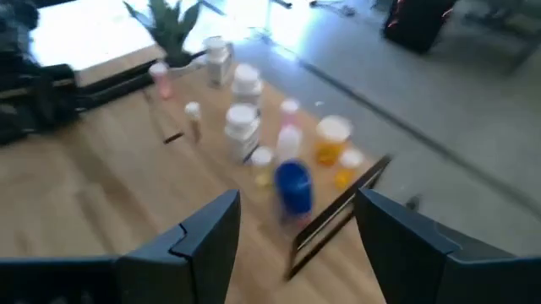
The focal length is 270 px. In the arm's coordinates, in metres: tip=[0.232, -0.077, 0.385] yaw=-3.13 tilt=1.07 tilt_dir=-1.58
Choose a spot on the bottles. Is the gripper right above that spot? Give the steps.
Bottles: at (294, 187)
Spot straight below the gripper: below the picture
Offset right in the picture ≈ 0.017 m
Offset up in the picture ≈ 0.111 m
Picture right, in the arm's axes = (cos(yaw), sin(yaw)) = (cos(-3.13), sin(-3.13)) = (-1.000, -0.012)
Picture up, in the arm's axes = (-sin(yaw), cos(yaw)) = (0.012, -1.000)
Move = offset right · picture right + offset up · picture up = 0.017 · (-1.000, -0.012) + 0.111 · (0.012, -1.000) = (-0.016, -0.111) m
Target = tip + move = (0.232, -0.077) + (-0.016, -0.111) = (0.216, -0.188) m
Distance to move = √((-0.016)² + (-0.111)²) = 0.112 m
Lined up (within 0.02 m)? 0.112 ≥ 0.02, so no
